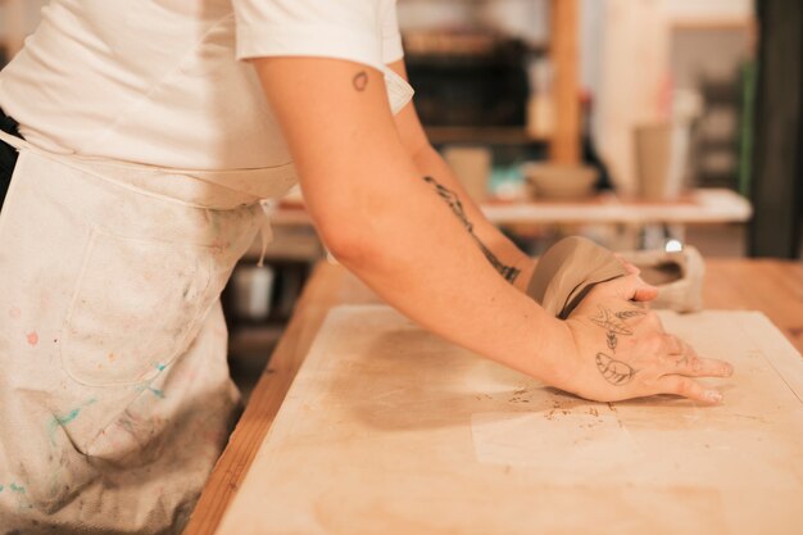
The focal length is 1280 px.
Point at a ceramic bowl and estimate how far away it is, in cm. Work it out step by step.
Position in the image: (559, 180)
Opposite edges: (525, 177), (595, 182)
Size in pixels = √((595 - 525)² + (182 - 177)²) = 70 px
True size ≈ 16.1 cm
Distance = focal length × true size / size in pixels = 1280 × 16.1 / 70 = 294.4 cm
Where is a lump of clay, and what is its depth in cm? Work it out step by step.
Position in the image: (603, 266)
Opposite edges: (532, 275), (703, 276)
Size in pixels = √((703 - 532)² + (276 - 275)²) = 171 px
True size ≈ 18.3 cm
Distance = focal length × true size / size in pixels = 1280 × 18.3 / 171 = 137.0 cm
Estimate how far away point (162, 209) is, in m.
1.278
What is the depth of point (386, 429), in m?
1.215
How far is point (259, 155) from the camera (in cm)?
126.2
